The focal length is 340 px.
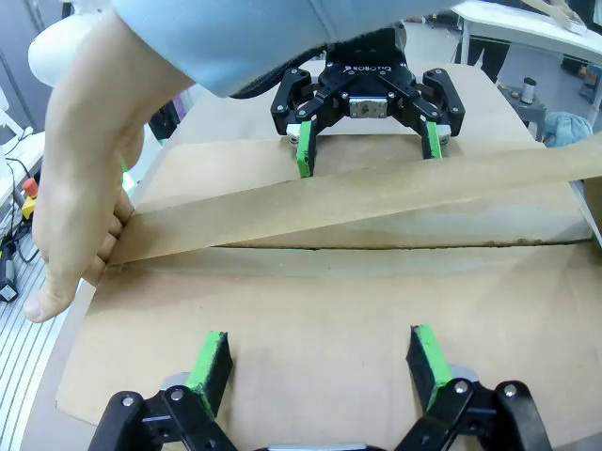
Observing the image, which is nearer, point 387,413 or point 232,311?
point 387,413

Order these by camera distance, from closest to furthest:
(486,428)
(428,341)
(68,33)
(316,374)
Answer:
(486,428) → (428,341) → (316,374) → (68,33)

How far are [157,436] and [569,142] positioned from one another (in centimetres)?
211.2

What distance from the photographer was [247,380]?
138 millimetres

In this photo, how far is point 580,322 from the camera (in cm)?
12.9

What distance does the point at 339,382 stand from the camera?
0.133 metres

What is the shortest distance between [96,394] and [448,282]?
0.623ft

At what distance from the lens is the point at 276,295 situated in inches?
6.55

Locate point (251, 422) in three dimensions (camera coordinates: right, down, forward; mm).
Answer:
(-21, 78, 125)

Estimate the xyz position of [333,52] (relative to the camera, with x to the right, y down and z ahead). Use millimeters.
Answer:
(27, -153, 257)

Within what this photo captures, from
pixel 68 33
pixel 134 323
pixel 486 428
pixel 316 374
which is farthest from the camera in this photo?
pixel 68 33

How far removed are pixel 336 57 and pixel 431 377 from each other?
25.5 cm

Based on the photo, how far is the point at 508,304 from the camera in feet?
0.474

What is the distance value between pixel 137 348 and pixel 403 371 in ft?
0.415

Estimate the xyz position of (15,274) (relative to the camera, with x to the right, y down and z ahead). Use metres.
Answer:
(-0.617, 0.088, 0.543)

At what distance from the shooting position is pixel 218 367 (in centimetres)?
12.1

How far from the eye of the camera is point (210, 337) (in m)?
0.129

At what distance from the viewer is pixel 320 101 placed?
248mm

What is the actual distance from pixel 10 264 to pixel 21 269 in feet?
0.091

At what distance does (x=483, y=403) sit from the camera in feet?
0.280

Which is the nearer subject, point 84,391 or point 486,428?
point 486,428

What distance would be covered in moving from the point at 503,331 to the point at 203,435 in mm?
135
